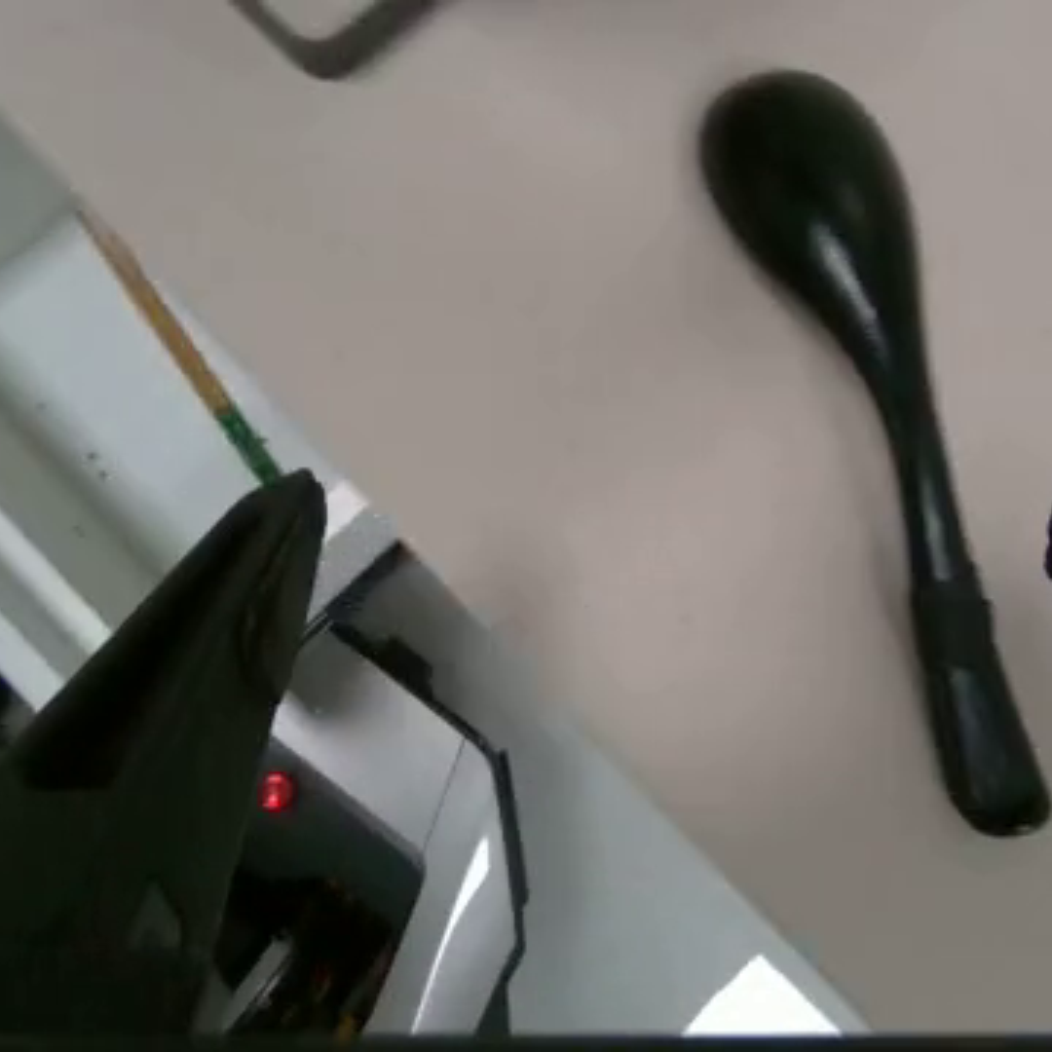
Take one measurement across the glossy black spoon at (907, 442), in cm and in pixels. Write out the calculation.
True span ≈ 16.1 cm
Opposite edges: (762, 75), (1051, 806)
Span in pixels = √((1051 - 762)² + (806 - 75)²) = 786 px
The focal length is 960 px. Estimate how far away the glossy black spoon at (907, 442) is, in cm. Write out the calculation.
Depth = focal length · true span / span in pixels = 960 · 16.1 / 786 = 19.7 cm
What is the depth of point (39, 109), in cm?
19.8
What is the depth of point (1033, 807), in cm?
19.4
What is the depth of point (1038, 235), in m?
0.22
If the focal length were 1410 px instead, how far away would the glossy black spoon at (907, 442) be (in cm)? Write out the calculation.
Depth = focal length · true span / span in pixels = 1410 · 16.1 / 786 = 28.9 cm
